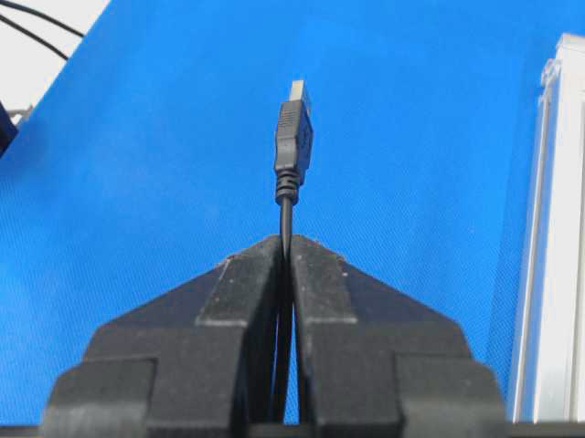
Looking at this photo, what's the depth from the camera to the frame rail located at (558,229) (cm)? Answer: 24.5cm
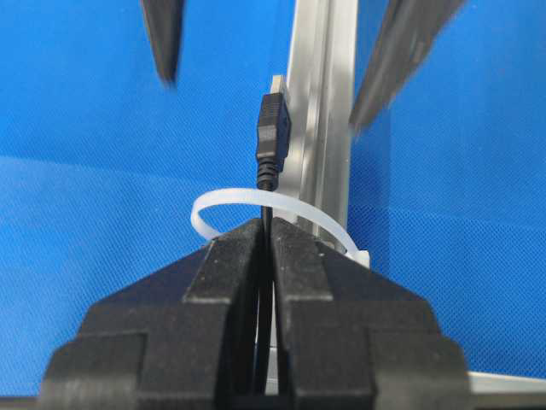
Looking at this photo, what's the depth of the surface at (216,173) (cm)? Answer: 25.0cm
